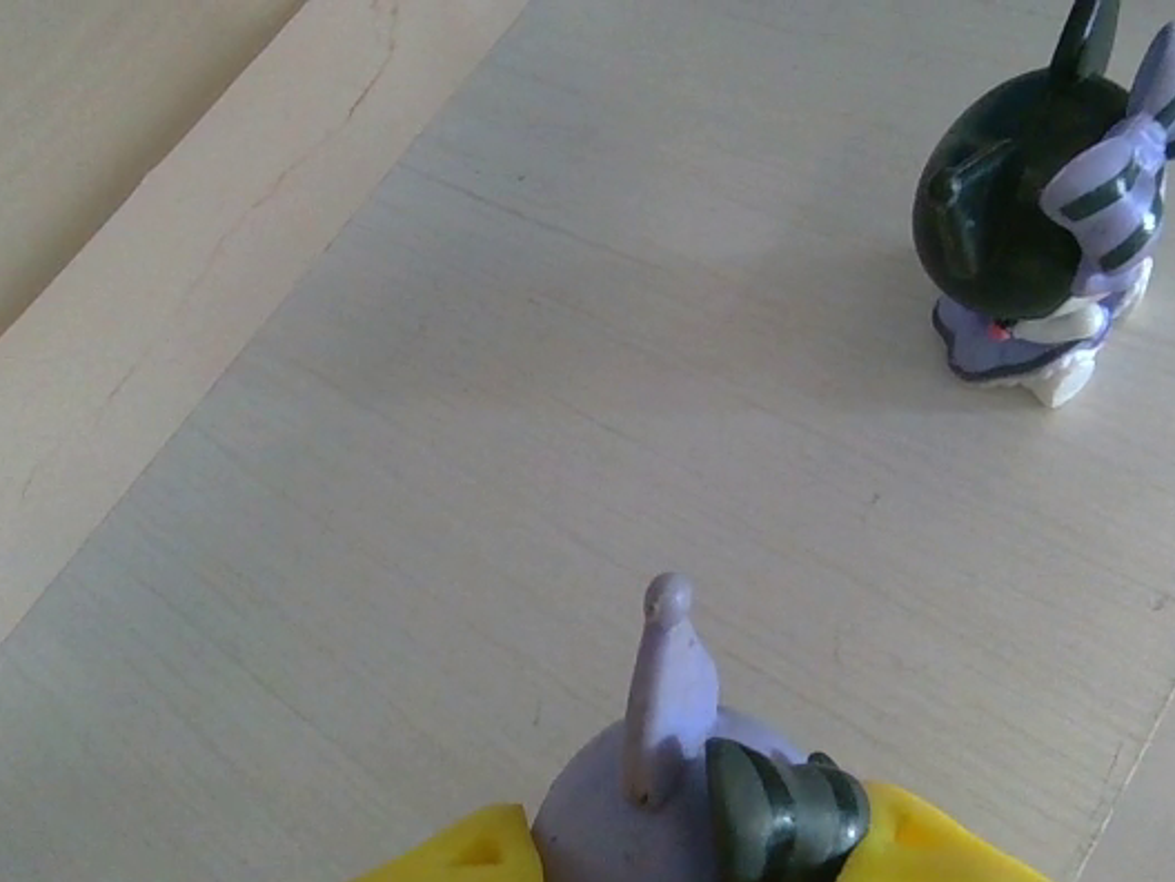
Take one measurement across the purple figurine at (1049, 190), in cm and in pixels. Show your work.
Real span ~ 3.0 cm
Endpoints: (945, 134), (1153, 246)
Span in the image = sqrt((1153 - 945)**2 + (246 - 134)**2) = 236 px
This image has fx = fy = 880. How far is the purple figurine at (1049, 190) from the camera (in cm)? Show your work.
Distance = focal length * real span / span in the image = 880 * 3.0 / 236 = 11.2 cm
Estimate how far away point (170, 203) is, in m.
0.332
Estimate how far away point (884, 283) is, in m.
0.165
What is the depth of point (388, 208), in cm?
20.7
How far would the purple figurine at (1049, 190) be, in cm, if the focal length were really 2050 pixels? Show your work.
Distance = focal length * real span / span in the image = 2050 * 3.0 / 236 = 26.1 cm
